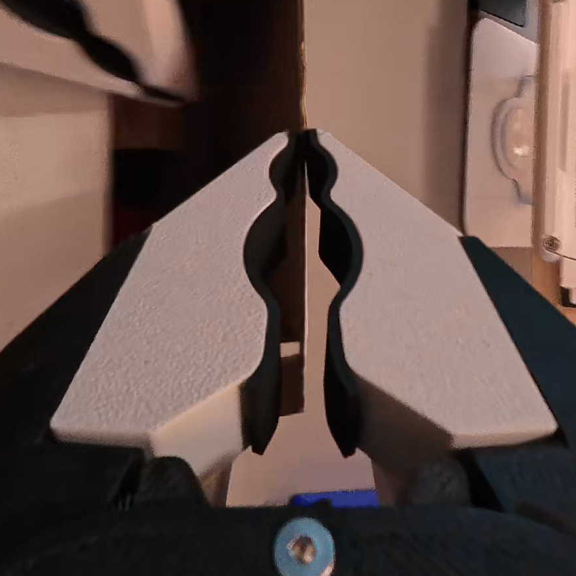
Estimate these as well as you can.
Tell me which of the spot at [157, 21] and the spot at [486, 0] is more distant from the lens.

the spot at [486, 0]

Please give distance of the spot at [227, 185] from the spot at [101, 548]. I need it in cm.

around 6.7 cm

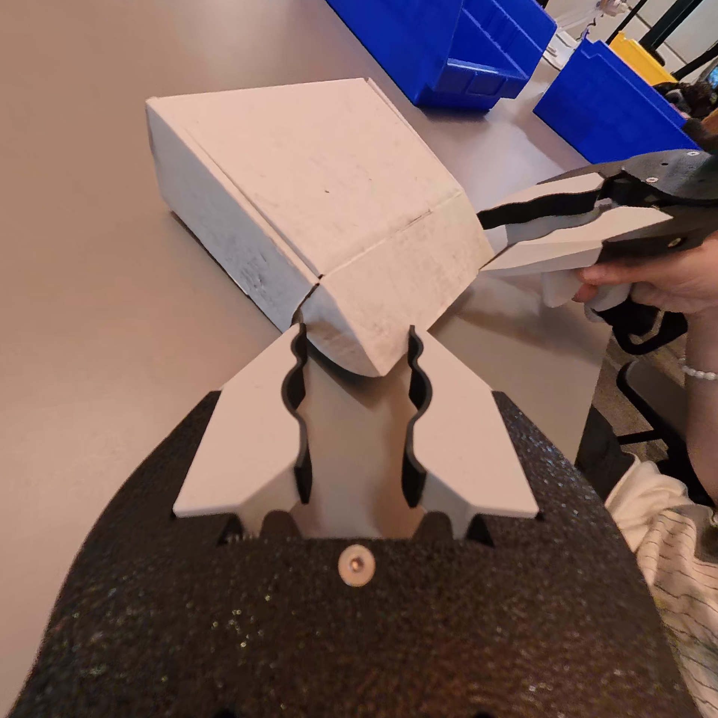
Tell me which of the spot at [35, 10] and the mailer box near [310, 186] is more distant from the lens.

the spot at [35, 10]

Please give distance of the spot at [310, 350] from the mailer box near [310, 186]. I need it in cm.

around 8.4 cm

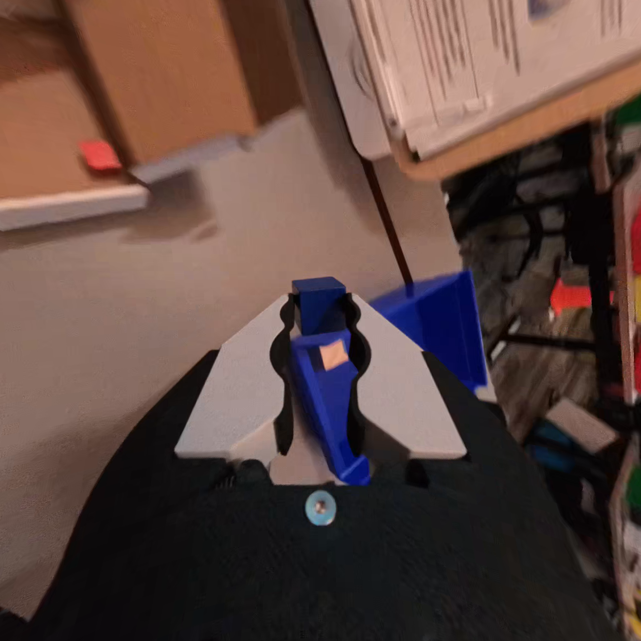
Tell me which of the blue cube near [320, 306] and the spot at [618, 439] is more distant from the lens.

the spot at [618, 439]

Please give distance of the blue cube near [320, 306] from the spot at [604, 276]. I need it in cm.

around 183.8 cm

